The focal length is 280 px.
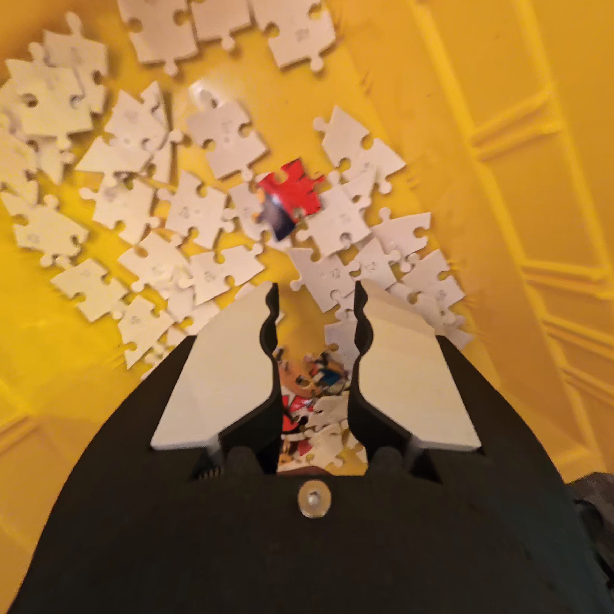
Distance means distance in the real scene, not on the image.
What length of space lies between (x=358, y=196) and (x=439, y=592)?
0.441 ft

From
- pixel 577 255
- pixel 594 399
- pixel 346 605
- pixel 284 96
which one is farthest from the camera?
pixel 284 96

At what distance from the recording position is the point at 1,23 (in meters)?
0.110

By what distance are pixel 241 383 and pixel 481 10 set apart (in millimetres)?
108

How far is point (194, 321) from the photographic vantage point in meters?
0.155

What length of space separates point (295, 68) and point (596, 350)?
0.158 meters

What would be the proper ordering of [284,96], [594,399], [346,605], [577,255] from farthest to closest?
[284,96] > [594,399] > [577,255] > [346,605]

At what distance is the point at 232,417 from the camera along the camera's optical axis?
0.067 meters

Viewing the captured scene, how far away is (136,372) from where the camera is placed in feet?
0.538

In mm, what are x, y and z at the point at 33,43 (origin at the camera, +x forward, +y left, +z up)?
(118, 113, 109)

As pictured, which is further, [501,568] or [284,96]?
[284,96]

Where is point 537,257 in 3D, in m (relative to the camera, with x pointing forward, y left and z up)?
(0.087, -0.075, 0.016)

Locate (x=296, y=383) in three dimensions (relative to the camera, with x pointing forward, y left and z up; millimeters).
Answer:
(159, 6, -44)

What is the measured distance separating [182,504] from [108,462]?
2.2cm

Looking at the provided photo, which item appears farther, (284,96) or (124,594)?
(284,96)

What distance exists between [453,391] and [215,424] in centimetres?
6.0

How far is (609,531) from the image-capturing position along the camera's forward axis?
109.5cm

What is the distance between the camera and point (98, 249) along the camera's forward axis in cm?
14.6

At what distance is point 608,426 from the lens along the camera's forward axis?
0.100m

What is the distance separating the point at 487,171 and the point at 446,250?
0.053 meters

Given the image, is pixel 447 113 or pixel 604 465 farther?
pixel 604 465

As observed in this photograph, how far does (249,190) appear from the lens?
0.135 metres

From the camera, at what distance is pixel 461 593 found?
39 millimetres
